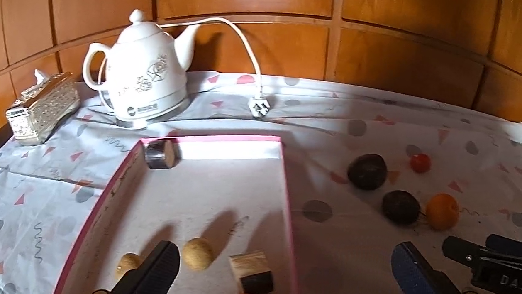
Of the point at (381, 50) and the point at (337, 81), the point at (381, 50) is higher.
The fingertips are 8.0 centimetres off the table.
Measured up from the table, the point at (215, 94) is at 0.0 centimetres.
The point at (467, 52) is 14.8 centimetres above the table.
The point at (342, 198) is 0.0 centimetres above the table.
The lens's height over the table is 18.8 centimetres.
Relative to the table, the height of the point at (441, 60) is 11.1 centimetres.
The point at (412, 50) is 11.8 centimetres above the table.
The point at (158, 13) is 17.3 centimetres above the table.
